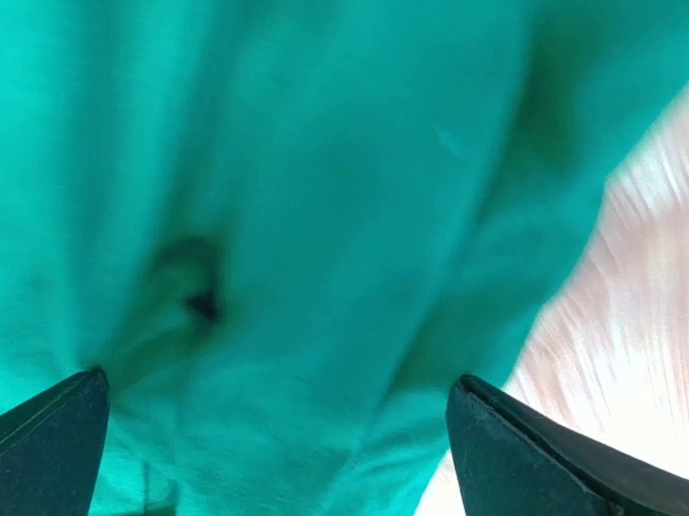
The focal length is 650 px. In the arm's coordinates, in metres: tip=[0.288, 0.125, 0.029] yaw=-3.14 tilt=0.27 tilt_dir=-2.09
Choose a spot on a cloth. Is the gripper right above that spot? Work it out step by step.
Cloth: pixel (215, 173)
Spot straight below the gripper: (271, 375)
Gap right in the image ≈ -0.010 m
Gap up in the image ≈ 0.047 m
Image right, in the arm's axes = (cos(yaw), sin(yaw)) = (cos(-3.14), sin(-3.14)) = (-1.000, -0.002)
Image up, in the arm's axes = (-sin(yaw), cos(yaw)) = (0.002, -1.000)
Move = gap right × image right + gap up × image up = -0.010 × (-1.000, -0.002) + 0.047 × (0.002, -1.000) = (0.010, -0.047) m
New position = tip + move = (0.288, 0.125) + (0.010, -0.047) = (0.298, 0.078) m
Distance to move = √(0.010² + (-0.047)²) = 0.048 m
Lined up (within 0.02 m)? 0.048 ≥ 0.02, so no
